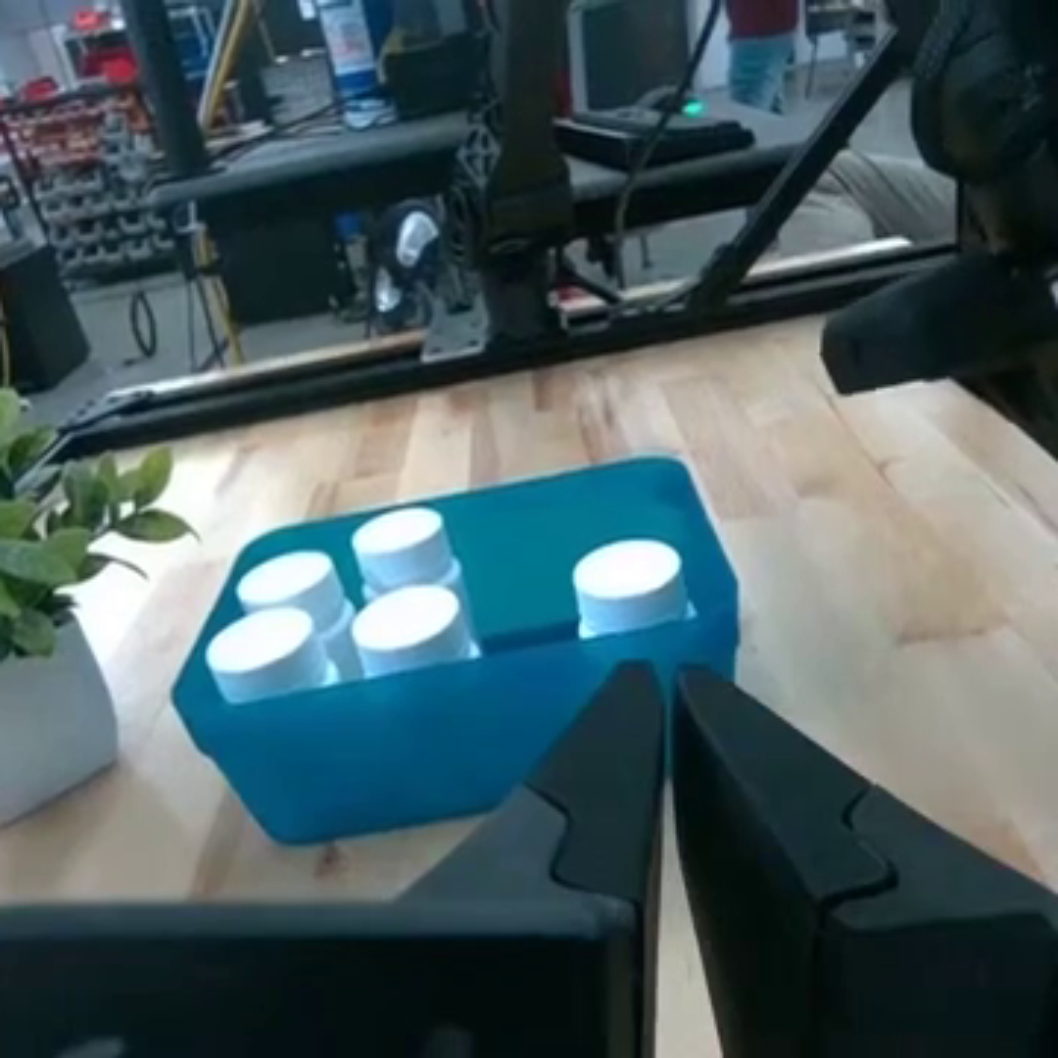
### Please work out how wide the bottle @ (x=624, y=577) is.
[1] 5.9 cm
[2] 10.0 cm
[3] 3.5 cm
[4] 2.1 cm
3

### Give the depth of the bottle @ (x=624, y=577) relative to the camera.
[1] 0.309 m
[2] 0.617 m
1

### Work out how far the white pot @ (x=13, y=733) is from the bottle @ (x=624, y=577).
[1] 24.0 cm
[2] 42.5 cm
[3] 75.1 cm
1

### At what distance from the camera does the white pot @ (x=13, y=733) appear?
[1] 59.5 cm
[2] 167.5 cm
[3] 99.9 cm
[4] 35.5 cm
4

